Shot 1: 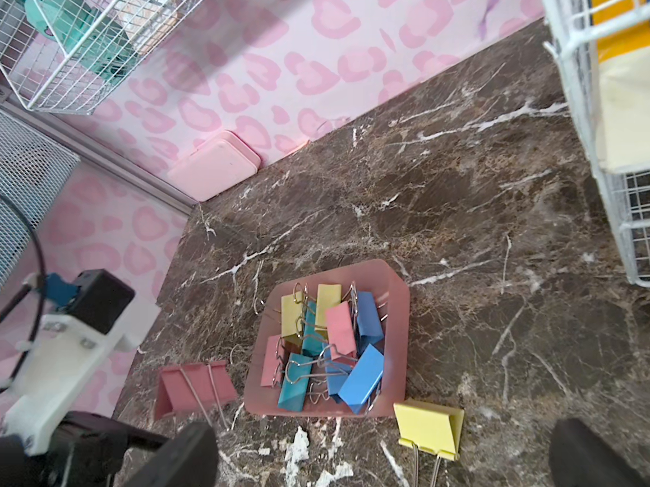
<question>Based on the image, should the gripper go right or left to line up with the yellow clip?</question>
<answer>Right</answer>
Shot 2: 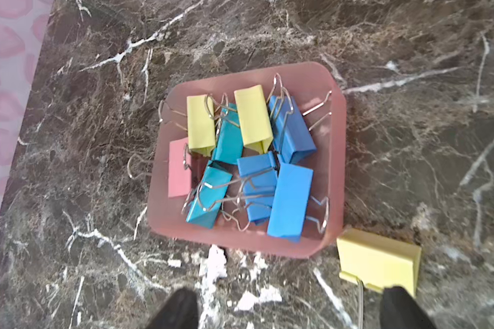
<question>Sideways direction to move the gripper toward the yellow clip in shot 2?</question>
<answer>Right</answer>
